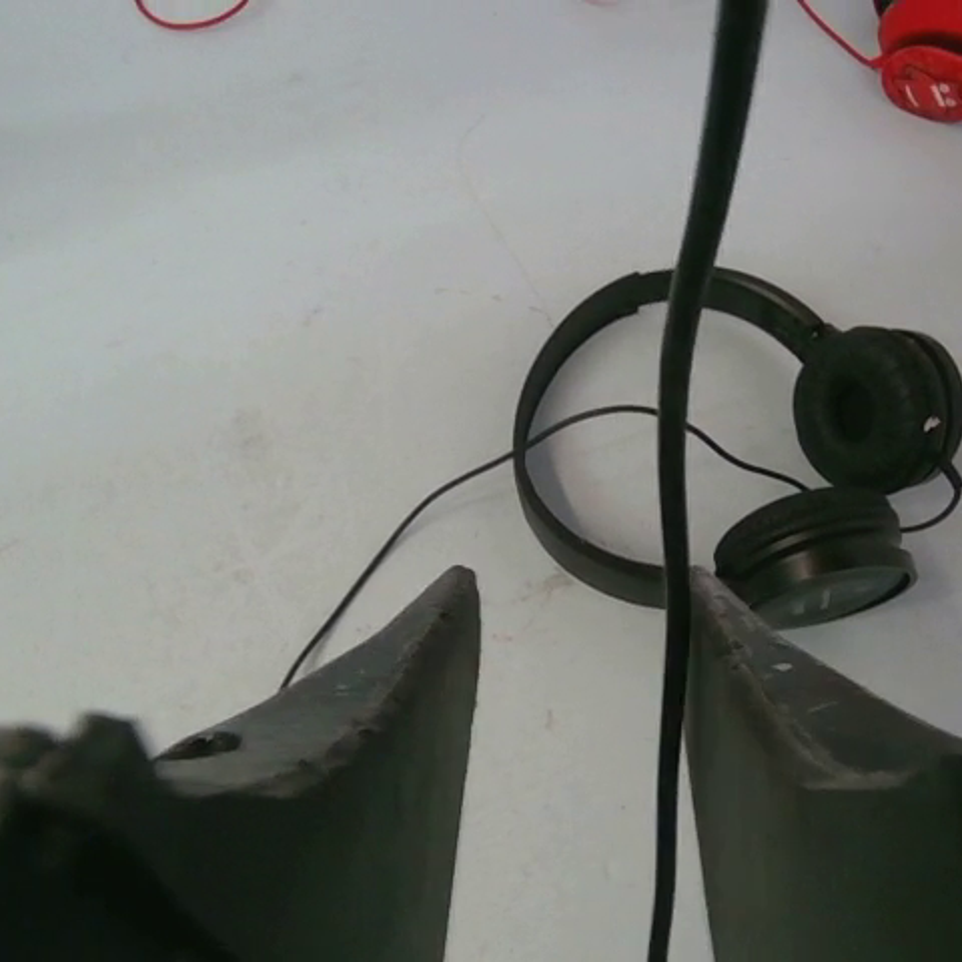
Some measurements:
* **the padded headband left-right relation to gripper:** right
* **the padded headset at [814, 562] separation from fingertips:** 0.166 metres
* **sideways alignment to the ear cup at [866, 395]:** 0.116 metres right
* **forward gripper travel left to the ear cup at [866, 395]:** 0.163 metres
